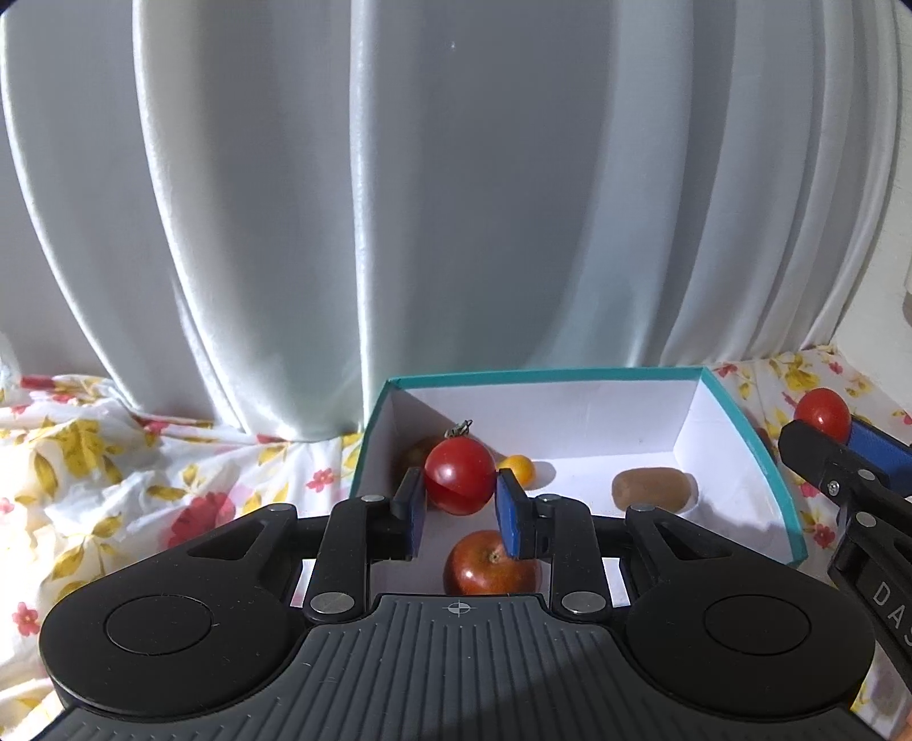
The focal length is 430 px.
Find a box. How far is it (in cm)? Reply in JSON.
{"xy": [587, 426], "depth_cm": 38.3}
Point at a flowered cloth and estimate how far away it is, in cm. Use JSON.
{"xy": [102, 484], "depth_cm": 31.1}
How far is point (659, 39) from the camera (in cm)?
24.3
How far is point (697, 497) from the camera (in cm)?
35.0
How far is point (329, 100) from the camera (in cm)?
26.0
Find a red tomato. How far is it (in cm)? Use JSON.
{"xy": [460, 474], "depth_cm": 13.8}
